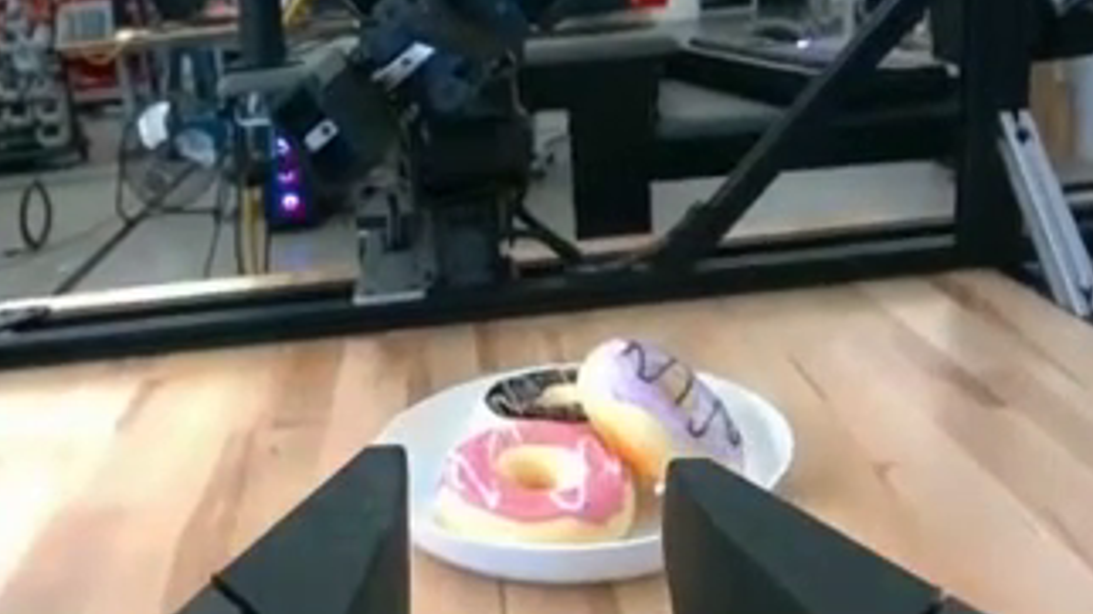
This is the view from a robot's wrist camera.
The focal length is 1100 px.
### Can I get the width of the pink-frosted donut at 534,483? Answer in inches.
About 2.8 in across.

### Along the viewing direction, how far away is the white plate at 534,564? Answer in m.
About 0.380 m from the camera.

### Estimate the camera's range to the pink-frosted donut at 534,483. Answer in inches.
16.5 in or so.

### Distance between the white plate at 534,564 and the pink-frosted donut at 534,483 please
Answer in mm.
Roughly 45 mm in a straight line.

